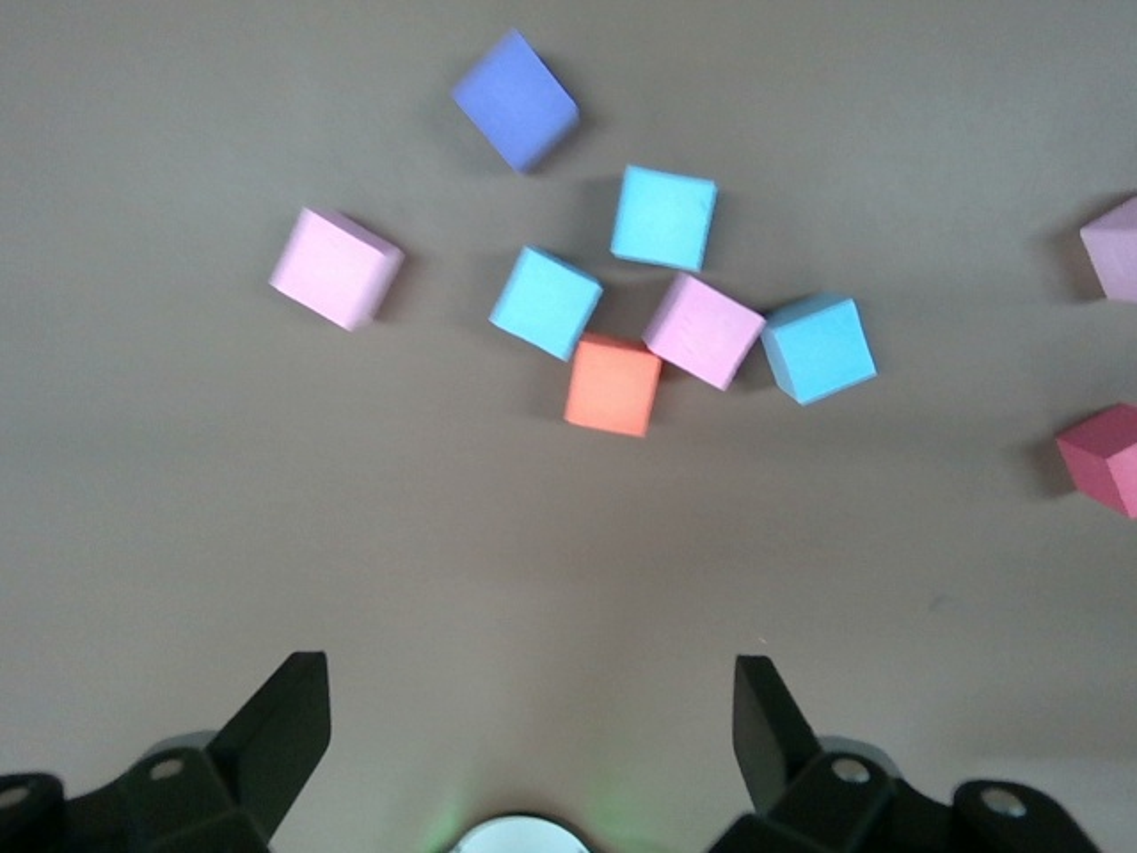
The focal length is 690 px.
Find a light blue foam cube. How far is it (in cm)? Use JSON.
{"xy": [814, 342], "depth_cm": 50.0}
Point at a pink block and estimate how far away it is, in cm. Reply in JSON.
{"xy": [700, 329], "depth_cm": 50.0}
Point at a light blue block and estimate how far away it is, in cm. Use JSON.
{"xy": [546, 302], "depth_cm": 49.4}
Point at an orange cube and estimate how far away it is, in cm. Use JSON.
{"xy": [613, 382], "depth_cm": 51.2}
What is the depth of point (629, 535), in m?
0.61
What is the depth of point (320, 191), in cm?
52.9
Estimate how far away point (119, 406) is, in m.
0.58
